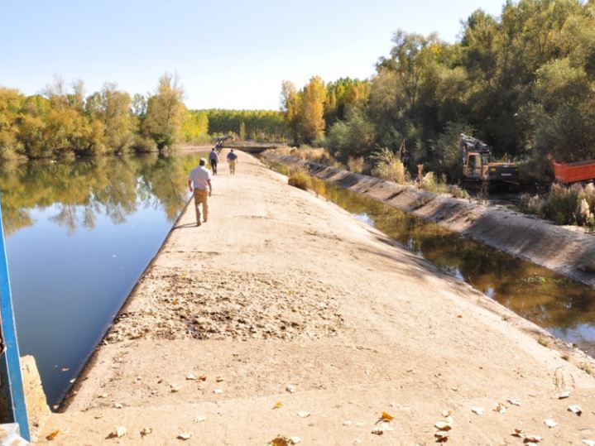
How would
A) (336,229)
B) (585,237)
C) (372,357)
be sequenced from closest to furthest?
(372,357) → (585,237) → (336,229)

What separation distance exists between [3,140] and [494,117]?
68.2 meters

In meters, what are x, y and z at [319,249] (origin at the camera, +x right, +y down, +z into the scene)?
(0.65, 0.76, 14.55)

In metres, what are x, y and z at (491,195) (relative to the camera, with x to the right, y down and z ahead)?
(10.53, -1.48, 27.09)

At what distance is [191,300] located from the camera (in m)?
9.15

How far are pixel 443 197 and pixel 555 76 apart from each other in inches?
353

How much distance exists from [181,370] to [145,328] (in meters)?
1.73

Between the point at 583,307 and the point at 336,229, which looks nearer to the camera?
the point at 583,307

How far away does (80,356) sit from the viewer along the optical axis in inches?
378

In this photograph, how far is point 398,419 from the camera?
5275 millimetres

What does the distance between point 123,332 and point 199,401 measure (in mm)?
2749

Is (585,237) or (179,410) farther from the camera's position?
(585,237)

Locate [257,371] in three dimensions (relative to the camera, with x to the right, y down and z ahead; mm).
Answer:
(-510, 1906, 6520)

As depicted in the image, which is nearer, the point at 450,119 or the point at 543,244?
the point at 543,244

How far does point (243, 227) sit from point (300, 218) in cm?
412

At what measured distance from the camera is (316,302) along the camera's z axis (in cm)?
955

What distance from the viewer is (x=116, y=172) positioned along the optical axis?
58000mm

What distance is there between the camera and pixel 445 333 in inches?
350

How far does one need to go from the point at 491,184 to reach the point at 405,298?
18646 millimetres

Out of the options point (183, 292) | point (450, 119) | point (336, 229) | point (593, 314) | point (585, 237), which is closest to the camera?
point (183, 292)

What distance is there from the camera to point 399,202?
2937 centimetres

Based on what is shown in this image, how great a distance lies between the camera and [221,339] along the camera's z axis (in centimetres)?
754

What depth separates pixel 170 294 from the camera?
9543mm
